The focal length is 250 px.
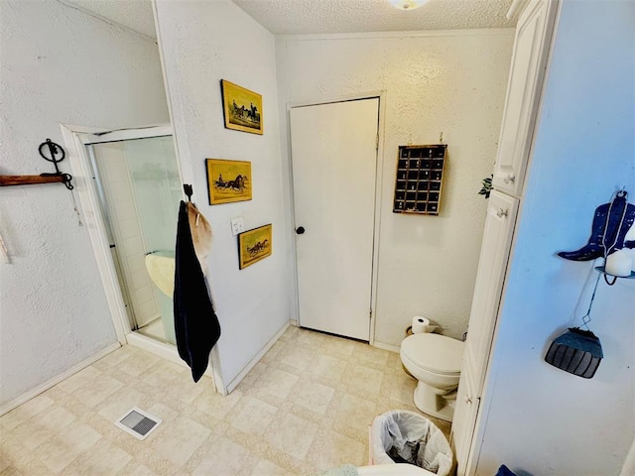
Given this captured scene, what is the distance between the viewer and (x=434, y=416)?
5.18 ft

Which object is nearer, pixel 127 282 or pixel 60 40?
pixel 60 40

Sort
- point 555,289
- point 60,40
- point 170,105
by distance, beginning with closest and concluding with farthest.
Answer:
point 555,289 → point 170,105 → point 60,40

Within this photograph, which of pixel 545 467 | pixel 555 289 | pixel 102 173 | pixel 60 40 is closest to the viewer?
pixel 555 289

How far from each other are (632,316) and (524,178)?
0.48 meters

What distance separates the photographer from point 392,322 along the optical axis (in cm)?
212

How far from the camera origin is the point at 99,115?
1.88 m

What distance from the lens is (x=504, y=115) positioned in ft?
3.39

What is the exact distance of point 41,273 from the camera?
170cm

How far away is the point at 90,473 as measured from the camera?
4.25ft

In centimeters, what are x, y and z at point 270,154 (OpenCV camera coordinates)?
(-38, -67, 200)

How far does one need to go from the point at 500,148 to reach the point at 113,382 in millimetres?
2811

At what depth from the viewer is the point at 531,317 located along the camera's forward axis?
779 mm

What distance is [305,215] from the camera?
2.17m

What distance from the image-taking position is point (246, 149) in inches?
68.6

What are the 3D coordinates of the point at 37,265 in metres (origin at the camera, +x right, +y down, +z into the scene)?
(-1.88, 0.18, 1.68)

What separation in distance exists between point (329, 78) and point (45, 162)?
202 cm

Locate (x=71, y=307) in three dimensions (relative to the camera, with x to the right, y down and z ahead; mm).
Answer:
(-1840, 524, 1880)

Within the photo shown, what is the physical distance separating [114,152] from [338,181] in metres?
1.83

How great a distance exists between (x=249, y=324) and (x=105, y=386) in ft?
3.62

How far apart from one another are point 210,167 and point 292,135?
824mm

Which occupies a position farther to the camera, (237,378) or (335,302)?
(335,302)

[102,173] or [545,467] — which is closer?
[545,467]
